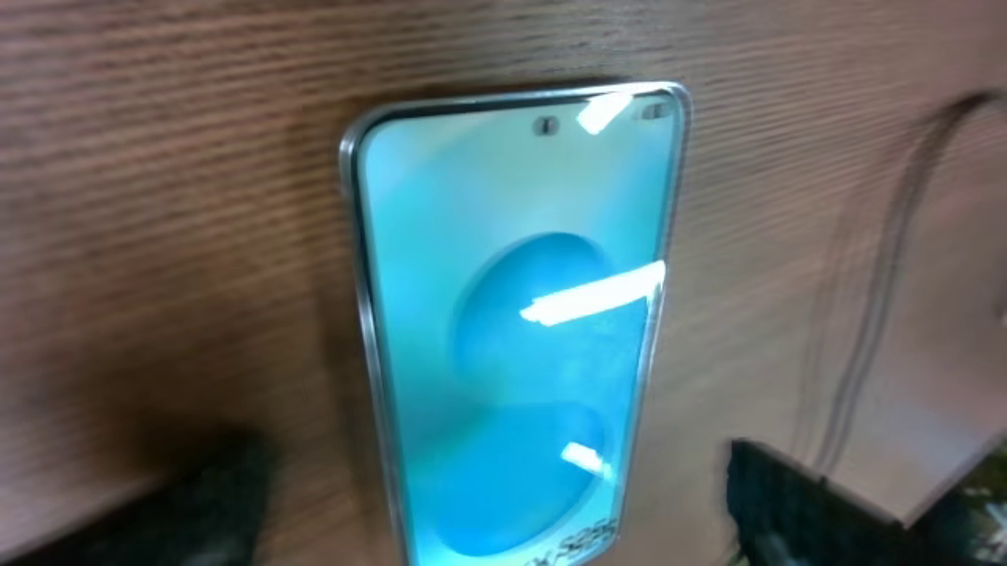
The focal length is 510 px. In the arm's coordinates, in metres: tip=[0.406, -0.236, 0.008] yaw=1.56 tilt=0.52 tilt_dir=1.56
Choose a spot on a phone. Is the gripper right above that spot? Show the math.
Phone: at (509, 187)
Spot straight below the gripper: (456, 406)
Gap right in the picture ≈ 0.011 m
Gap up in the picture ≈ 0.047 m
Picture right, in the arm's axes = (cos(yaw), sin(yaw)) = (cos(1.56), sin(1.56)) = (0.011, 1.000)
Picture up, in the arm's axes = (-sin(yaw), cos(yaw)) = (-1.000, 0.011)
Move = gap right × picture right + gap up × picture up = 0.011 × (0.011, 1.000) + 0.047 × (-1.000, 0.011) = (-0.047, 0.012) m
New position = tip + move = (0.406, -0.236) + (-0.047, 0.012) = (0.359, -0.224) m
Length of the move = √((-0.047)² + 0.012²) = 0.049 m
Lined up (within 0.02 m)? 0.049 ≥ 0.02, so no
